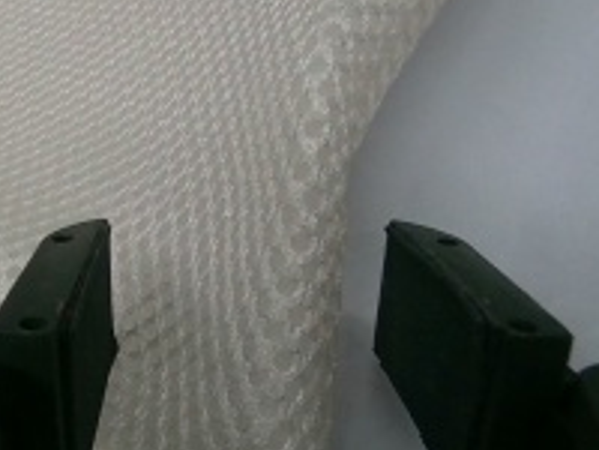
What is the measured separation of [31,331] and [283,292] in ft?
0.132

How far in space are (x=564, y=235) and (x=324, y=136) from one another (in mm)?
51

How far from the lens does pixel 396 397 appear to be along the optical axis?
9.9 centimetres

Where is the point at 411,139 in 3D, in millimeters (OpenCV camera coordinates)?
(22, -18, 141)

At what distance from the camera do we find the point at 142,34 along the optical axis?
155 mm

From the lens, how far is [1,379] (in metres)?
0.065

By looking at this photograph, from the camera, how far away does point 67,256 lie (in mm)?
82

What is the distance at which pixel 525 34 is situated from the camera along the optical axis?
0.154 metres

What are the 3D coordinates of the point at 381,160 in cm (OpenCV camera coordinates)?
(1.6, -1.3, 13.9)

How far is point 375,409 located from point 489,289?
3.2 cm

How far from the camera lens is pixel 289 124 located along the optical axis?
0.373 ft

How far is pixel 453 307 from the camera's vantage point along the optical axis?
0.078 m

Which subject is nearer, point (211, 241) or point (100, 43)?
point (211, 241)

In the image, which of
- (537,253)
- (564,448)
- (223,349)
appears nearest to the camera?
(564,448)

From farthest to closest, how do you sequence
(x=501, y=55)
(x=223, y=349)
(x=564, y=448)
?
(x=501, y=55) > (x=223, y=349) > (x=564, y=448)

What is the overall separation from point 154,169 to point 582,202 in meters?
0.081

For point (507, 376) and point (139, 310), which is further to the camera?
point (139, 310)

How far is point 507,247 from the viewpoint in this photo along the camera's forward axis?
12.7 centimetres

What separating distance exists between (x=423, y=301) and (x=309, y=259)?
0.020 metres

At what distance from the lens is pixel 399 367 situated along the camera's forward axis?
91mm

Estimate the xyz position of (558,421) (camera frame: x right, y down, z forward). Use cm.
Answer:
(2.6, 2.0, 7.2)

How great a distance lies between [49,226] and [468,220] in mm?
81

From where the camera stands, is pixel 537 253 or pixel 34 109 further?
pixel 34 109
